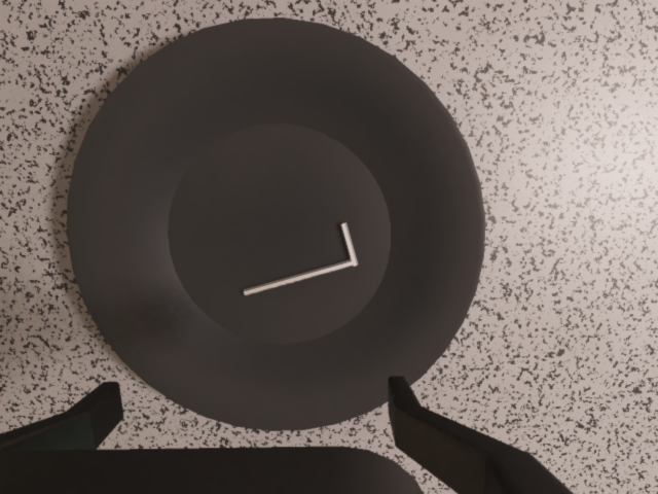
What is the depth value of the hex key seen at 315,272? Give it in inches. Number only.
8.5

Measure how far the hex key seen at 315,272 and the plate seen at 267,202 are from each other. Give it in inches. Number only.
1.7

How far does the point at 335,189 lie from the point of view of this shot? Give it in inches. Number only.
8.3

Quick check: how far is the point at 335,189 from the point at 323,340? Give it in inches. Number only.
3.1

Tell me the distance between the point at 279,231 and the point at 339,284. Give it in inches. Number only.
1.7

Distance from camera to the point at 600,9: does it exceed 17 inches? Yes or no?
No

